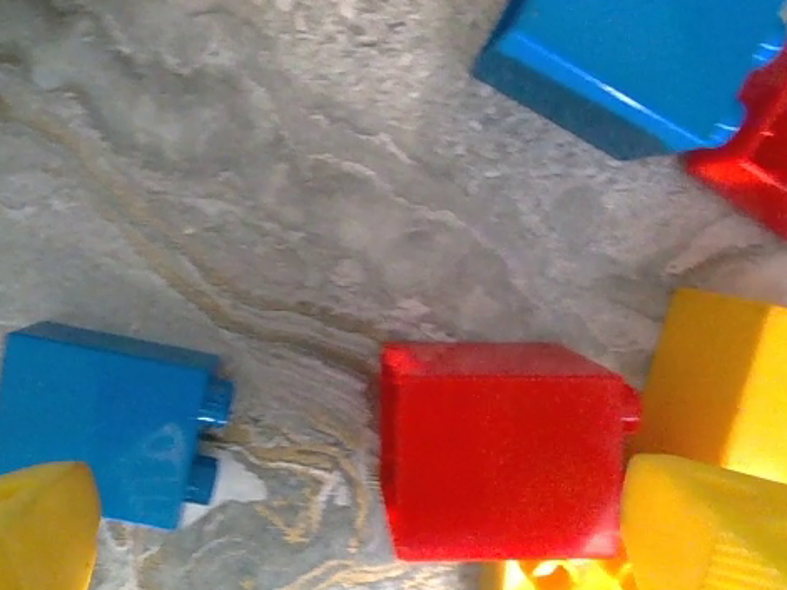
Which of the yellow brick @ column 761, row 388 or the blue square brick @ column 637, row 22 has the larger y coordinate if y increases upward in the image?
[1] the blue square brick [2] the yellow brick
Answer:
1
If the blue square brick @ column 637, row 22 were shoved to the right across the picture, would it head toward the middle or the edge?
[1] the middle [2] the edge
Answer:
2
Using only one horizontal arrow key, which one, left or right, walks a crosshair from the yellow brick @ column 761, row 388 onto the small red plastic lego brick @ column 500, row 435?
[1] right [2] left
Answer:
2
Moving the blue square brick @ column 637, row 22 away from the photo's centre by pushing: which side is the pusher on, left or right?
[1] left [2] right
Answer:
1
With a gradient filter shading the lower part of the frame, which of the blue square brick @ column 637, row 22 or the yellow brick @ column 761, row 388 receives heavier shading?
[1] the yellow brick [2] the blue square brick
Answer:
1
